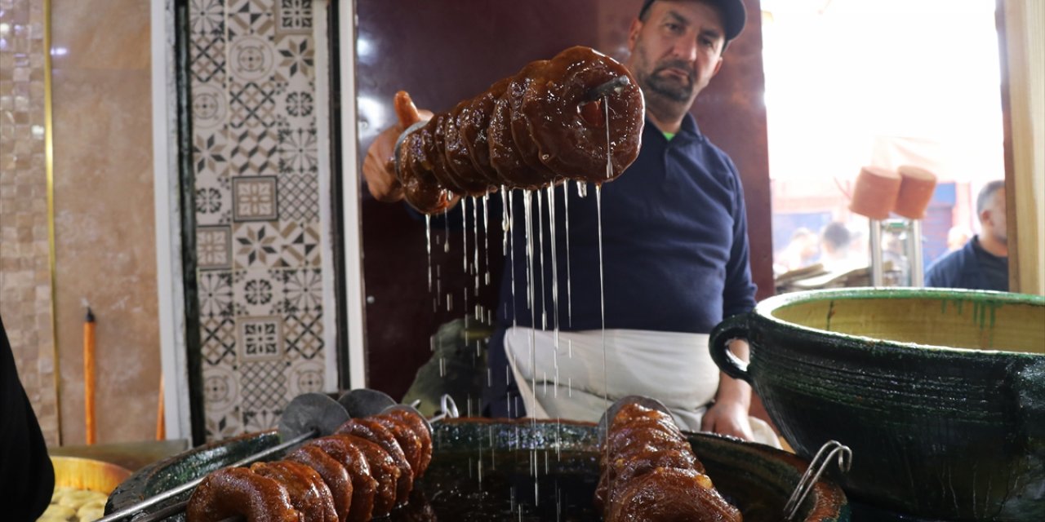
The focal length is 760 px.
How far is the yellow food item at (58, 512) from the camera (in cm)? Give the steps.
Endpoints: (37, 521), (75, 521)
Actual size ≈ 8.8 cm
Apparent size = 75 − 37 = 38 px
Distance from the camera = focal length × actual size / apparent size = 760 × 8.8 / 38 = 176.0 cm
